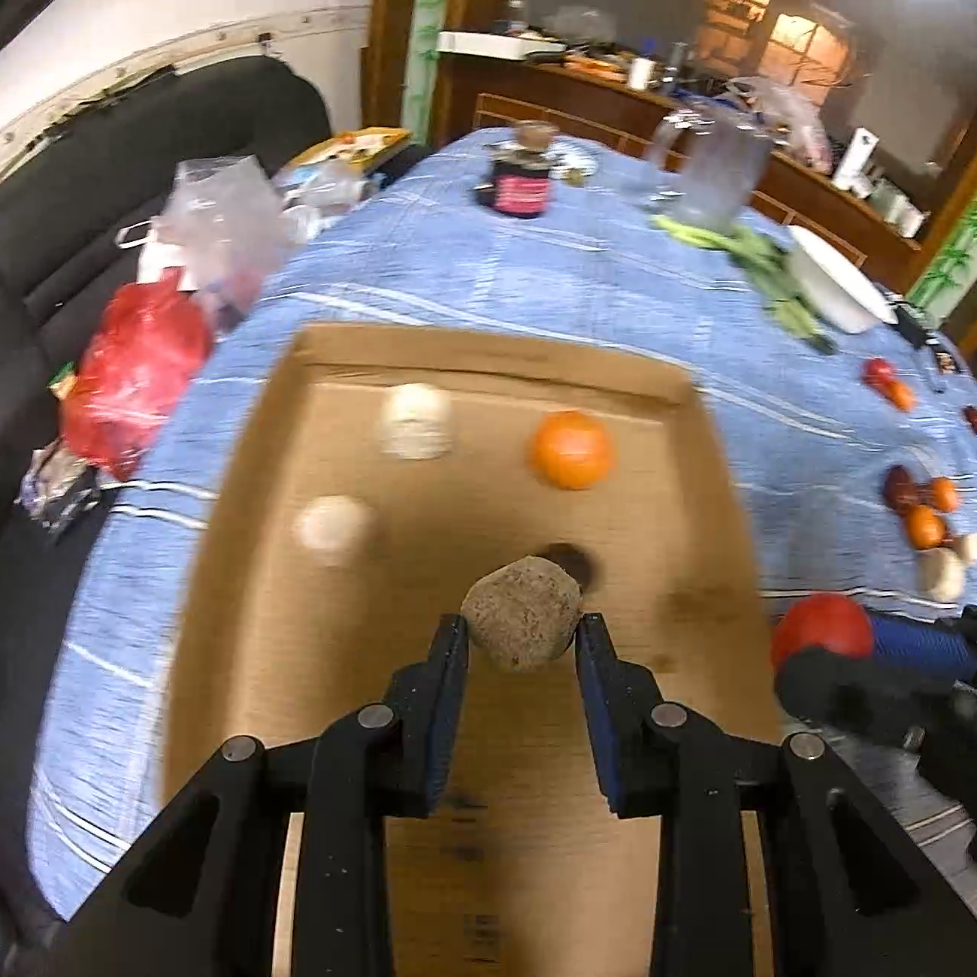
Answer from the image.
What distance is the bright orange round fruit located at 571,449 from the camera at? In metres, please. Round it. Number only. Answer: 0.20
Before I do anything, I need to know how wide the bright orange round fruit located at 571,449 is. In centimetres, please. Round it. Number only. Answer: 4
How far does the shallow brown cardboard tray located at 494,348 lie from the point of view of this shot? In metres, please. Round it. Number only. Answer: 0.21
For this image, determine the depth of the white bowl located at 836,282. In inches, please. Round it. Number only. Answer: 13
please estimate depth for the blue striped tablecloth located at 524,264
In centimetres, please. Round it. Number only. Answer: 31
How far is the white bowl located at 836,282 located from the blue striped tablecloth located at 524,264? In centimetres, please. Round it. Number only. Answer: 30
